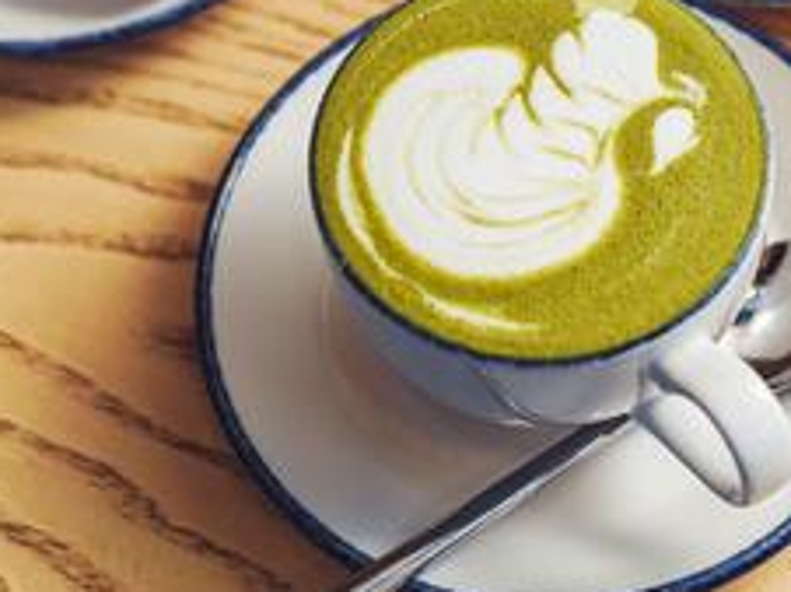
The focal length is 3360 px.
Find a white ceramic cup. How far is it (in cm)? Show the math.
Location: (614, 380)
Opposite edges: (355, 320), (782, 408)
Size in the image = √((782 − 355)² + (408 − 320)²) = 436 px
Real size ≈ 8.8 cm
Depth = focal length × real size ÷ size in the image = 3360 × 8.8 ÷ 436 = 67.8 cm
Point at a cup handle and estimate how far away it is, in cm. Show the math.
Location: (722, 422)
Opposite edges: (663, 355), (778, 488)
Size in the image = √((778 − 663)² + (488 − 355)²) = 176 px
Real size ≈ 3.5 cm
Depth = focal length × real size ÷ size in the image = 3360 × 3.5 ÷ 176 = 66.8 cm
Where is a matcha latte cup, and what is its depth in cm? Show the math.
Location: (558, 208)
Opposite edges: (397, 12), (775, 488)
Size in the image = √((775 − 397)² + (488 − 12)²) = 608 px
Real size ≈ 12.5 cm
Depth = focal length × real size ÷ size in the image = 3360 × 12.5 ÷ 608 = 69.1 cm
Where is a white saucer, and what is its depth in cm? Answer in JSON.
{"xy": [435, 453], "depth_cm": 71.8}
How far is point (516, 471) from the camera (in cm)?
70.6
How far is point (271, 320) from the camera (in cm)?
73.8
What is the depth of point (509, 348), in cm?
66.8
